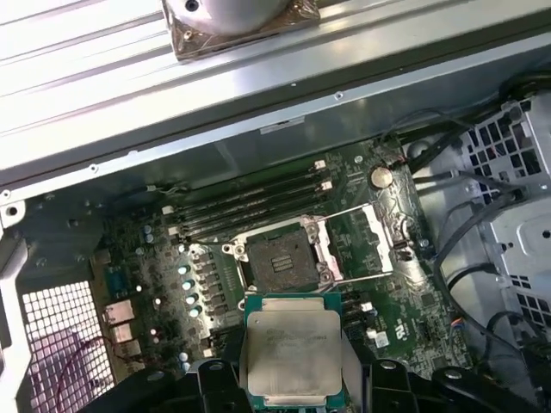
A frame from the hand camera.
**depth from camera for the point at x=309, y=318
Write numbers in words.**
sixteen centimetres

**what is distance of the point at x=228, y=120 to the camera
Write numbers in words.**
eighteen centimetres

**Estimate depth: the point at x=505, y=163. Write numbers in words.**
twenty-nine centimetres

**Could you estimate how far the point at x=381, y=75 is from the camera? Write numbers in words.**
eighteen centimetres

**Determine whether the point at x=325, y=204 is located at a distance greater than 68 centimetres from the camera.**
nope

